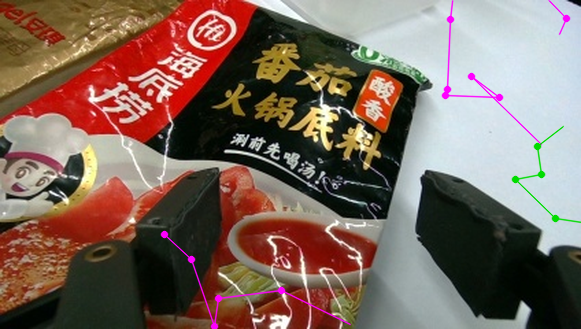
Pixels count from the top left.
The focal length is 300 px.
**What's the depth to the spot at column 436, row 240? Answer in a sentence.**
It's 8.7 centimetres away.

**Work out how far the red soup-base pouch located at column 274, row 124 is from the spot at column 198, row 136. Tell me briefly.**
About 3.2 centimetres apart.

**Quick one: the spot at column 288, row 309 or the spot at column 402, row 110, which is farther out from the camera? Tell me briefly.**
the spot at column 402, row 110

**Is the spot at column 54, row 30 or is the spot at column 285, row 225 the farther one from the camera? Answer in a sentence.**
The spot at column 54, row 30 is further.

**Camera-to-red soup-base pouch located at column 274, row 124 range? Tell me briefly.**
Close to 12.2 centimetres.

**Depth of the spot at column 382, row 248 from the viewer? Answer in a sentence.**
The camera is 12.8 centimetres from the spot at column 382, row 248.

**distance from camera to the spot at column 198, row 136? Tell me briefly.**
Looks like 12.3 centimetres.

